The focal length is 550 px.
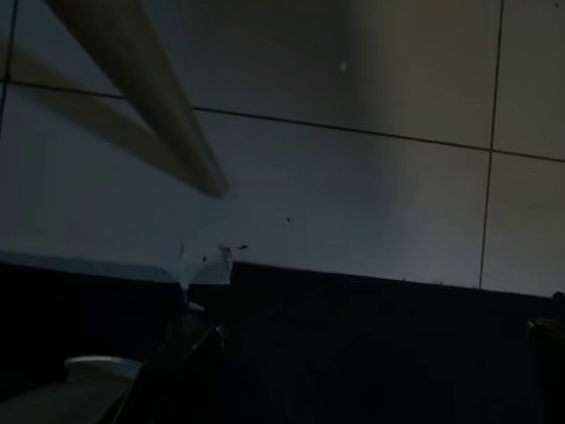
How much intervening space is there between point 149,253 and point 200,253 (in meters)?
0.058

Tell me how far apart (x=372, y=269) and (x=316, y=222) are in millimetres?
90

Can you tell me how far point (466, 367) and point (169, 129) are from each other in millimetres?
458

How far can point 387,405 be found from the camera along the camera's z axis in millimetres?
647

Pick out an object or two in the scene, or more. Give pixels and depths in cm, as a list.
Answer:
- tiled floor (343,184): 68.7 cm

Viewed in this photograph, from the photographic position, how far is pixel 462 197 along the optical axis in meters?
0.701

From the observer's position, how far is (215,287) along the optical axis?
0.654m

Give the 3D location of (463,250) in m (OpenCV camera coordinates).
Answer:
(0.231, 0.049, 0.692)

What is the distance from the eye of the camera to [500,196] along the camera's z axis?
2.322 feet

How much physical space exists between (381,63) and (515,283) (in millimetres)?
331

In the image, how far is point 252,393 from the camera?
63.3 centimetres

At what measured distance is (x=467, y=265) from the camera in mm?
690

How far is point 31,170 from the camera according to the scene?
0.658 metres

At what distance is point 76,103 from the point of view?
67.0cm

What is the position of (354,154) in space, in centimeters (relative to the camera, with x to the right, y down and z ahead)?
(9.0, -7.2, 69.4)
